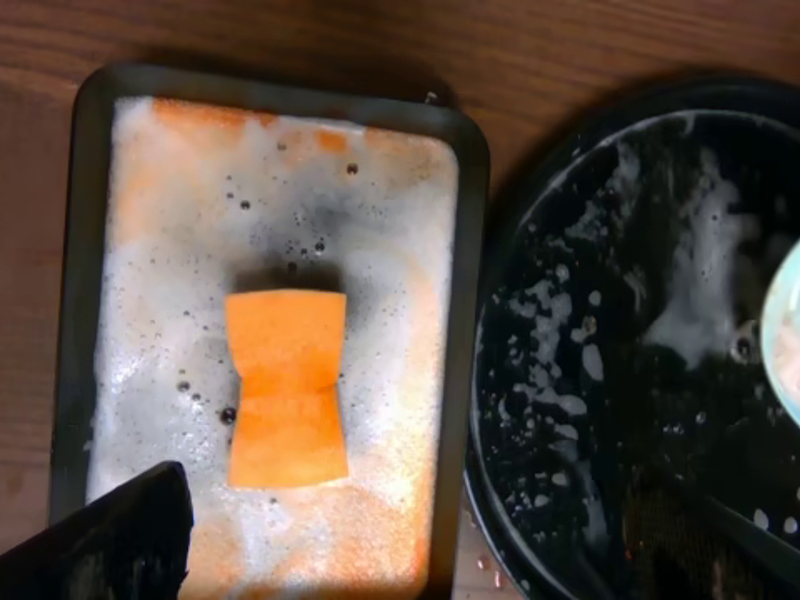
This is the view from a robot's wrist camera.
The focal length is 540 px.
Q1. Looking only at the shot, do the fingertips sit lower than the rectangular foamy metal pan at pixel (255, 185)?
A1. Yes.

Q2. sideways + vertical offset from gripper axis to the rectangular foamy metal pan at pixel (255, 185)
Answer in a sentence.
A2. Depth aside, aligning with the rectangular foamy metal pan at pixel (255, 185) needs a move of 7.6 cm to the left and 0.4 cm up.

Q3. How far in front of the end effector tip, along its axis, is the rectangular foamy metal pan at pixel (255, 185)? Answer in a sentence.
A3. Looking down the gripper's axis, the fingertips are behind the rectangular foamy metal pan at pixel (255, 185) by 20.0 cm.

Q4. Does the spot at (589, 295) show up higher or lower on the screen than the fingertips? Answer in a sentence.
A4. In the camera image, the spot at (589, 295) appears higher than the fingertips.

